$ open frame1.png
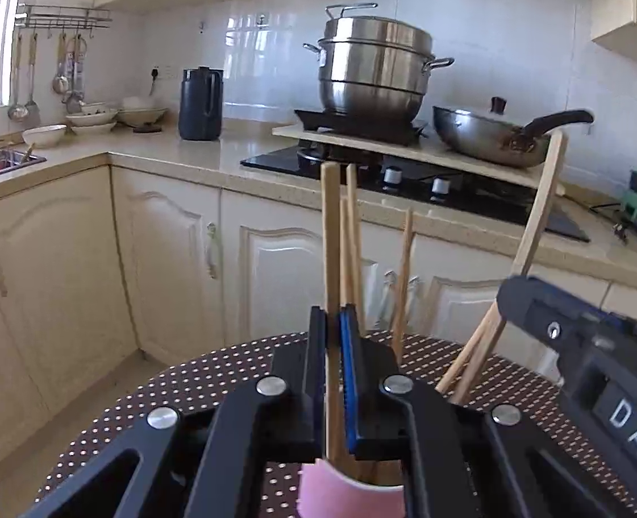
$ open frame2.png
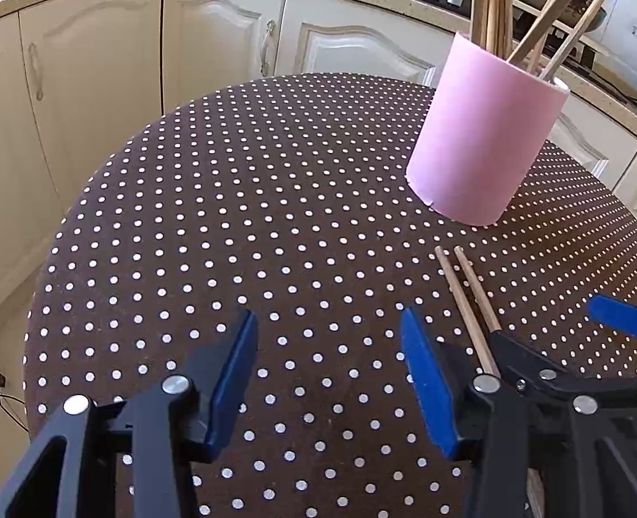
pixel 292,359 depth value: 142 mm
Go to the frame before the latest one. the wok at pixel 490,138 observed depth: 624 mm
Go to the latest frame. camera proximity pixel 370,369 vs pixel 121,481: Pixel 121,481
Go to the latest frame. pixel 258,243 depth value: 179 mm
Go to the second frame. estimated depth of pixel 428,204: 227 mm
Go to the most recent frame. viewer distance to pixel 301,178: 220 mm
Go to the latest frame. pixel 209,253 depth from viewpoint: 169 mm
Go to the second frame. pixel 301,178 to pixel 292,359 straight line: 122 mm
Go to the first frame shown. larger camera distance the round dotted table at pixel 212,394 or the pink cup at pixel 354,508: The round dotted table
